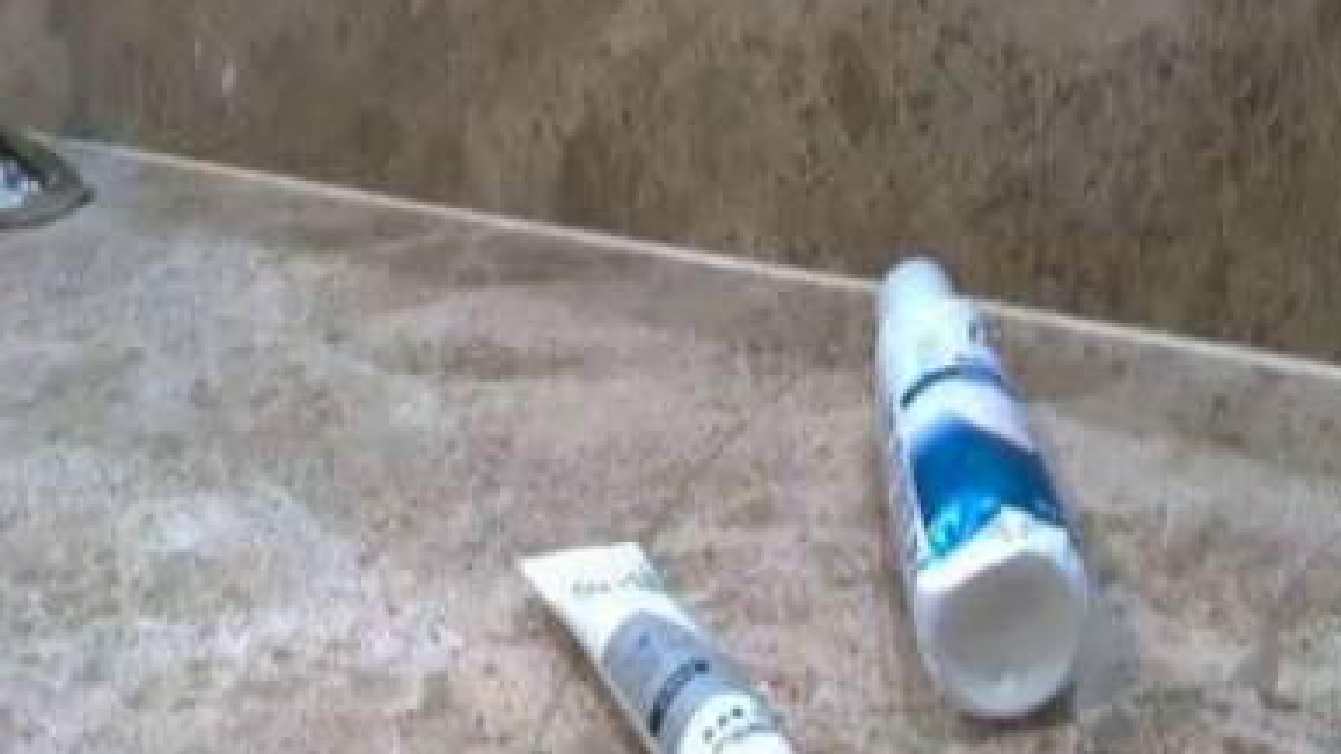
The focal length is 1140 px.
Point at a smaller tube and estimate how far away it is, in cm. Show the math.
Location: (724, 752)
Endpoints: (650, 750), (748, 685)
Span in pixels = sqrt((748 - 650)^2 + (750 - 685)^2) = 118 px
True span: about 2.3 cm
Distance from the camera = focal length * true span / span in pixels = 1140 * 2.3 / 118 = 22.2 cm
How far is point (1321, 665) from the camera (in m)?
0.257
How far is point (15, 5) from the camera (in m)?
0.648
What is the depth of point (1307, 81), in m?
0.320
